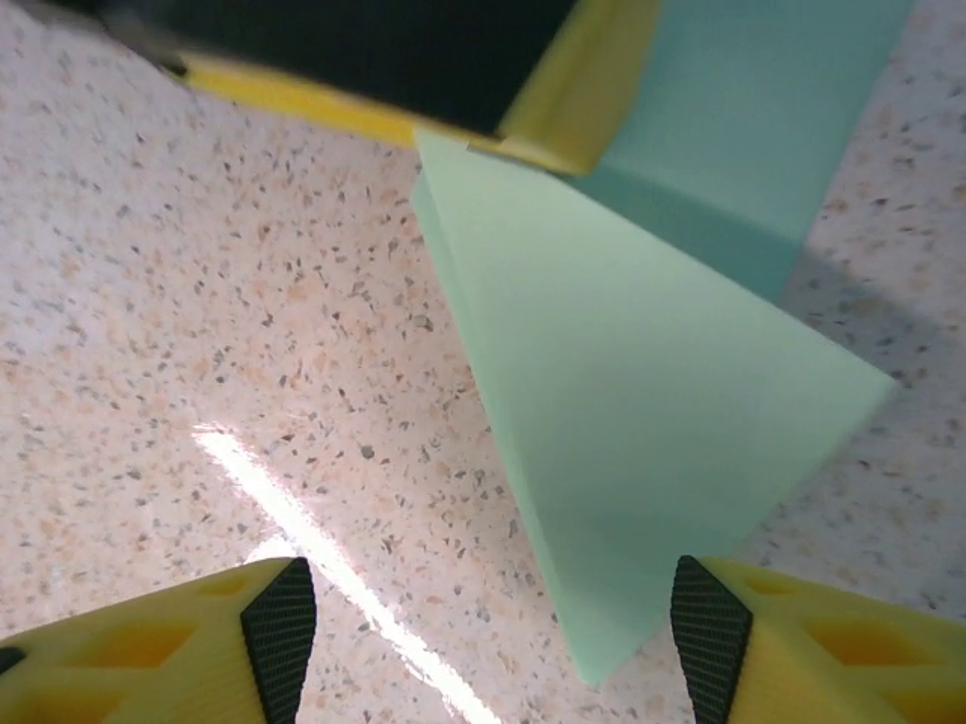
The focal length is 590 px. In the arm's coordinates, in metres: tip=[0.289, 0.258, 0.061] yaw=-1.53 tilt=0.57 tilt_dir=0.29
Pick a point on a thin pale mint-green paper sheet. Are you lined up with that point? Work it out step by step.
Thin pale mint-green paper sheet: pixel (628, 463)
Going straight down, the gripper lands at: (528, 528)
Error right in the image ≈ 0.024 m
Error up in the image ≈ 0.016 m
Image right, in the arm's axes = (cos(yaw), sin(yaw)) = (cos(-1.53), sin(-1.53)) = (0.041, -0.999)
Image up, in the arm's axes = (-sin(yaw), cos(yaw)) = (0.999, 0.041)
Move = error right × image right + error up × image up = 0.024 × (0.041, -0.999) + 0.016 × (0.999, 0.041) = (0.017, -0.023) m
Goal = tip + move = (0.289, 0.258) + (0.017, -0.023) = (0.306, 0.235) m
Distance to move = √(0.017² + (-0.023)²) = 0.029 m
Lined up (within 0.02 m)? 0.029 ≥ 0.02, so no
